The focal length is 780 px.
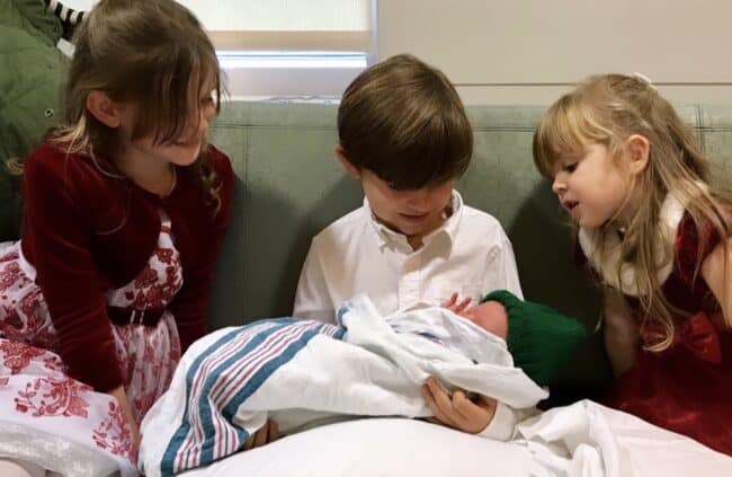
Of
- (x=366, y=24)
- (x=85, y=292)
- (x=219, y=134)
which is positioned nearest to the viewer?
(x=85, y=292)

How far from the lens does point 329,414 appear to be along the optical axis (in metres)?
1.05

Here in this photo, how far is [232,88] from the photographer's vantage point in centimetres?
184

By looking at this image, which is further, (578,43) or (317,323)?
(578,43)

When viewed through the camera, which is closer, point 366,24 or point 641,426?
point 641,426

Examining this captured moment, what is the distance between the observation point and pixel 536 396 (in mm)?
1104

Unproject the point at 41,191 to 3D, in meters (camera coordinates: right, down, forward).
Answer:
(-0.47, -0.07, 1.12)

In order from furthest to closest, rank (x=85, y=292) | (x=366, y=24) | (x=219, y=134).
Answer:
(x=366, y=24) → (x=219, y=134) → (x=85, y=292)

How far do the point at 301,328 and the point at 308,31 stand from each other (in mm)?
875

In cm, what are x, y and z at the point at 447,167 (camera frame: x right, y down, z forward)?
(12, -10, 113)

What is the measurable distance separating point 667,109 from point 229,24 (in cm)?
99

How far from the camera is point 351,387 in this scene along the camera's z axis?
1024mm

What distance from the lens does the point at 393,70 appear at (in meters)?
1.18

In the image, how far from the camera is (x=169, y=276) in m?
1.22

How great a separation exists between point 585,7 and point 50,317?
1125 mm

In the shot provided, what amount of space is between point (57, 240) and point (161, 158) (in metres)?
0.19

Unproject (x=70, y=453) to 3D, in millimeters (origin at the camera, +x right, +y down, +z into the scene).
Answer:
(-377, 275, 1002)

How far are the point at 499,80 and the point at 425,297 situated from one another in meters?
0.55

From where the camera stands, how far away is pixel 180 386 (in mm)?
1044

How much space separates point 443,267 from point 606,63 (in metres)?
0.60

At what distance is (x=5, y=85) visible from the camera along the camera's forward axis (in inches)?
49.5

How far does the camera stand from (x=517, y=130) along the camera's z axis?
1.38 m
